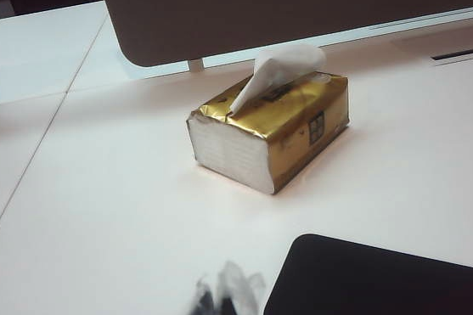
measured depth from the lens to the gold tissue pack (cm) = 31
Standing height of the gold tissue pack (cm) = 6
